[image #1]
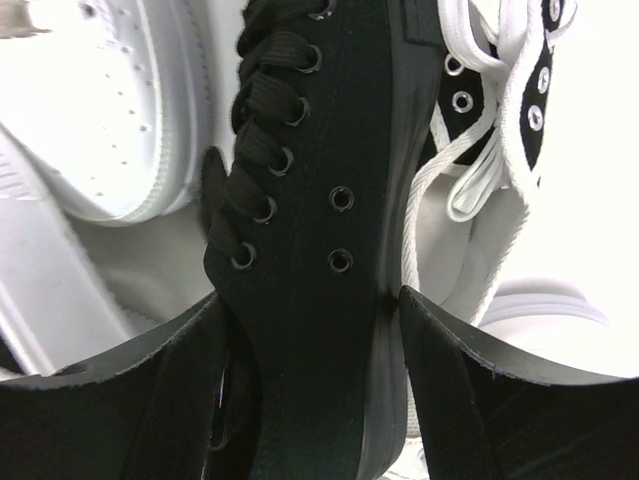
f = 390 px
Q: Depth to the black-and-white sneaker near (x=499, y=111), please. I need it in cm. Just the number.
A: 13.1
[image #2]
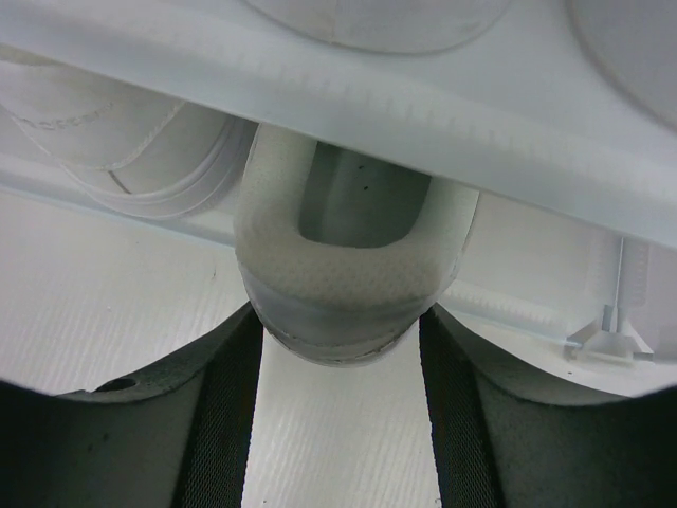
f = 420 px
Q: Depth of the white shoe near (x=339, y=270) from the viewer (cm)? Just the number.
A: 9.5
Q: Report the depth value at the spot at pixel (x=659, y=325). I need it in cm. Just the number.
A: 18.7
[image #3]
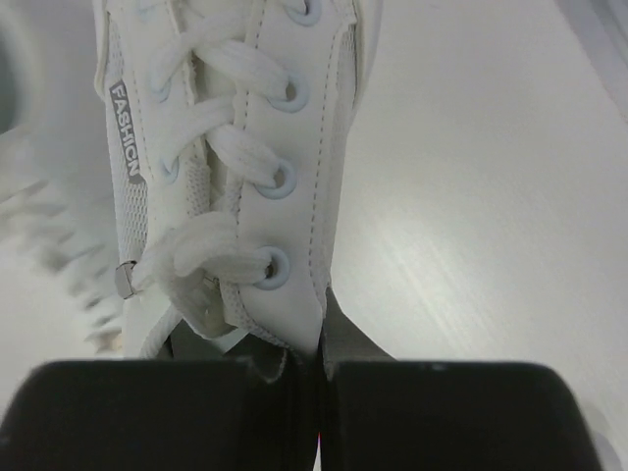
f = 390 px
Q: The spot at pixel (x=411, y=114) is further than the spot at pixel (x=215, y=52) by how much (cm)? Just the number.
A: 17.0
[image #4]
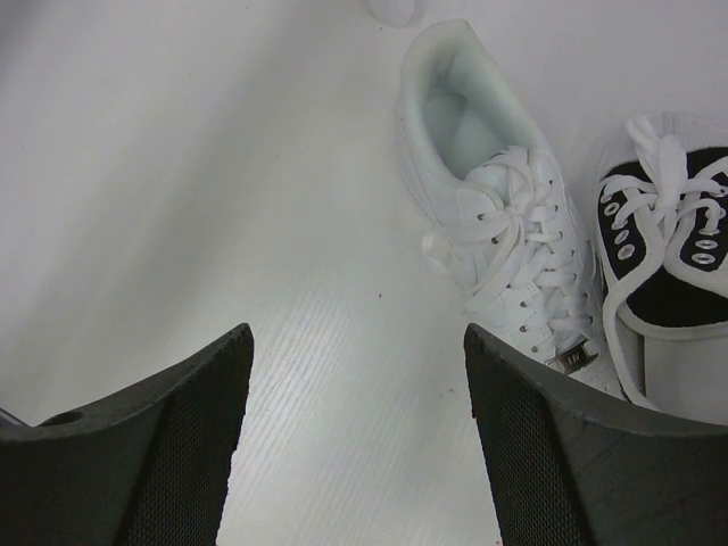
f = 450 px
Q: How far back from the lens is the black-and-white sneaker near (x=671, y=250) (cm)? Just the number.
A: 21.6
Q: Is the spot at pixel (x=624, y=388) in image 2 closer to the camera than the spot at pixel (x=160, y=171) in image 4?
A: yep
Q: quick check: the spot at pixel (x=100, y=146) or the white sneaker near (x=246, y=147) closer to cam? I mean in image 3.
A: white sneaker near (x=246, y=147)
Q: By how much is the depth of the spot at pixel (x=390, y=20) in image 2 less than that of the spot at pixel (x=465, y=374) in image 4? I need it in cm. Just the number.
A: 23.3
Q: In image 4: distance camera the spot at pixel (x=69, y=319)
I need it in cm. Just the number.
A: 35.4
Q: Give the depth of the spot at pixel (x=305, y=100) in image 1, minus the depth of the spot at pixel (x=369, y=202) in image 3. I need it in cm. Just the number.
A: -14.2
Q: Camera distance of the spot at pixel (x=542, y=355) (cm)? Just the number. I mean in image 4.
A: 23.5
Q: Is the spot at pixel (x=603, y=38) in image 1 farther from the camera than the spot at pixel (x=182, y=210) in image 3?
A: yep
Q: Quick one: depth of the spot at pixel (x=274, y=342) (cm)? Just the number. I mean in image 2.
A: 21.2
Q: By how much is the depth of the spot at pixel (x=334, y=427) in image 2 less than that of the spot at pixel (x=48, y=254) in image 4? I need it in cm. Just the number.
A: 16.0
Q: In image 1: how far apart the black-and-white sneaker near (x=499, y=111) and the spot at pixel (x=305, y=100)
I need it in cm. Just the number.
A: 6.7
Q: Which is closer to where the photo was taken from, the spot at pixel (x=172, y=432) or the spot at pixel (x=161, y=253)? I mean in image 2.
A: spot at pixel (x=172, y=432)
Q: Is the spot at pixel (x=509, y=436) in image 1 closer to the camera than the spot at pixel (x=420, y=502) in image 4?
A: yep
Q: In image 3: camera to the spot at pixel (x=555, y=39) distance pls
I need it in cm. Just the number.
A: 24.3
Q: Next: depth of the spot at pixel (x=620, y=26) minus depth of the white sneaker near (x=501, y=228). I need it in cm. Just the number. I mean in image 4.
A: 12.9
